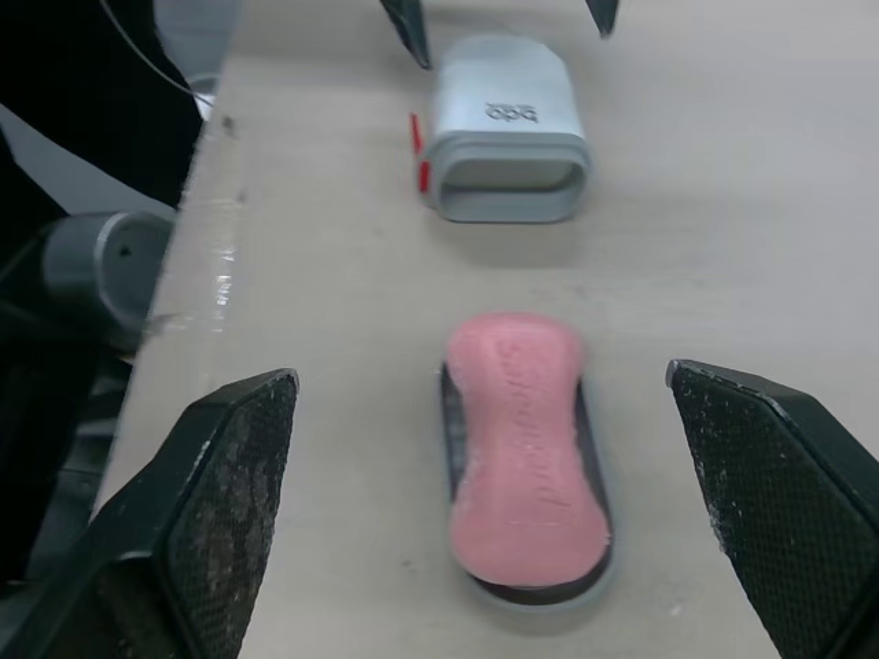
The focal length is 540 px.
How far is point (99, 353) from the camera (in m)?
0.329
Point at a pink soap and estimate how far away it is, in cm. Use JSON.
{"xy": [529, 522], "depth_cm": 15.8}
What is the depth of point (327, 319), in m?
0.215
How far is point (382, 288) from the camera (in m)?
0.223
